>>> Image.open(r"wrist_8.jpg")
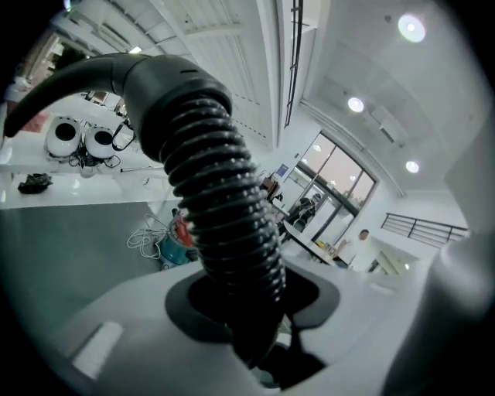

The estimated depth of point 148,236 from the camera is 0.85 metres.
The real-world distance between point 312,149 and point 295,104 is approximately 1.97 metres.
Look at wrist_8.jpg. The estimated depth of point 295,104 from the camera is 3.67 metres.
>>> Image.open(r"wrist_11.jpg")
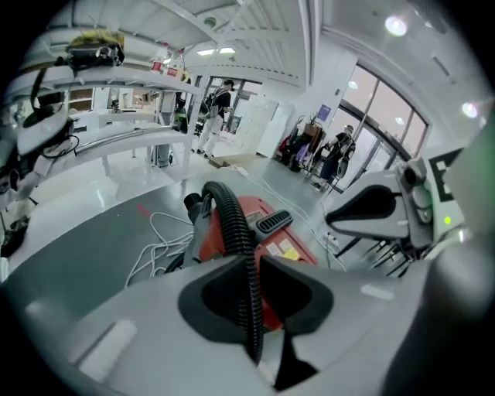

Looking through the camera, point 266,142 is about 3.25 metres away.
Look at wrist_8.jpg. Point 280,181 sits 4.41 metres from the camera.
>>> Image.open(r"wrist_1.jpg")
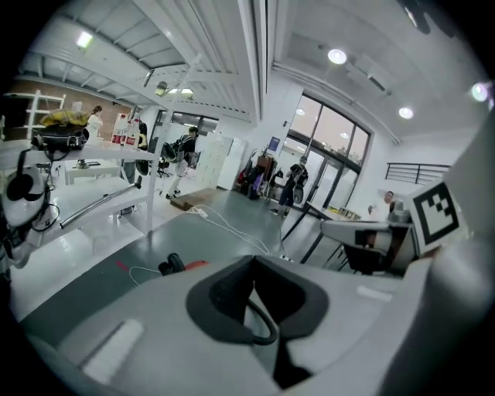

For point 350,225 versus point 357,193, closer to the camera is point 350,225.
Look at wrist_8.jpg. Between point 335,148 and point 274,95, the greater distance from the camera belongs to point 335,148.
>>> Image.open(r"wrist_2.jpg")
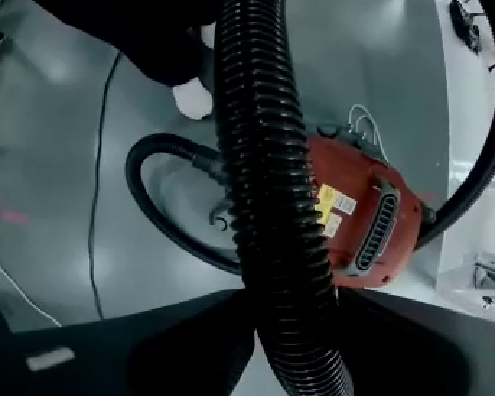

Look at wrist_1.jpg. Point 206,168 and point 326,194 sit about 4.63 metres from each other.
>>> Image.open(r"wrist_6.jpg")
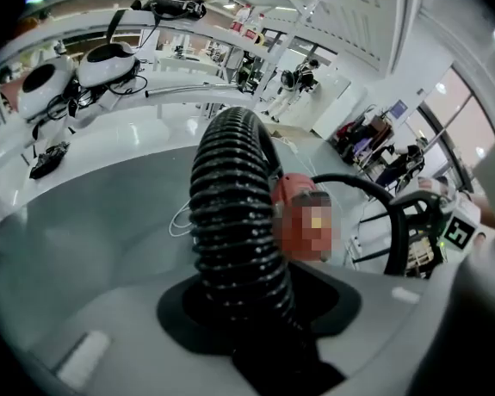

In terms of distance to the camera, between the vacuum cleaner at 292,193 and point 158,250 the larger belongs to point 158,250.
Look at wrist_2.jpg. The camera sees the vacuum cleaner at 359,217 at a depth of 0.27 metres.
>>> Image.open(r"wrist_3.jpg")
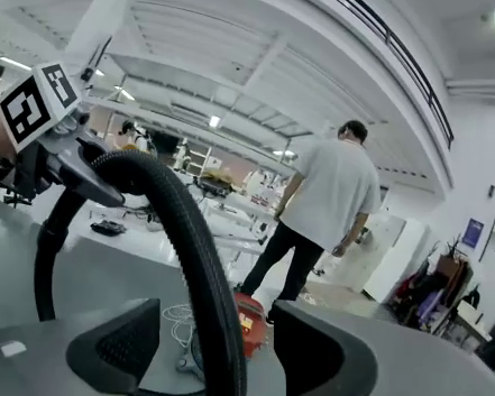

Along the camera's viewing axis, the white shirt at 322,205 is 1.05 metres out.
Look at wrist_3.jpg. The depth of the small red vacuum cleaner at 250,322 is 0.61 metres.
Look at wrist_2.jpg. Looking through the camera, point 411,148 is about 0.71 metres away.
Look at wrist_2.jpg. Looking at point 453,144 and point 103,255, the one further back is point 453,144.
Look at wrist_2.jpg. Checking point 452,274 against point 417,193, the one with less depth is point 417,193.
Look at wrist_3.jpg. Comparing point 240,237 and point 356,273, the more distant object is point 356,273.
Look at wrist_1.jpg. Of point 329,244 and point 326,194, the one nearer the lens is point 329,244.
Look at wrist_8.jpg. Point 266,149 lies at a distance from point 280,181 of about 1.44 metres.
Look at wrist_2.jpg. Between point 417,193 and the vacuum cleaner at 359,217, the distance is 0.72 metres.
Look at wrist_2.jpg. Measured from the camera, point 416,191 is 0.73 metres away.
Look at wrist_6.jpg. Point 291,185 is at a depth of 0.35 metres.
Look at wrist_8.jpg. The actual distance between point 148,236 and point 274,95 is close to 2.83 metres.
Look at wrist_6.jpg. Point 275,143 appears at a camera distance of 1.43 metres.
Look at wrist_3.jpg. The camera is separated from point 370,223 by 3.53 metres.
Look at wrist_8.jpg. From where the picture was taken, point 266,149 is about 4.50 metres away.
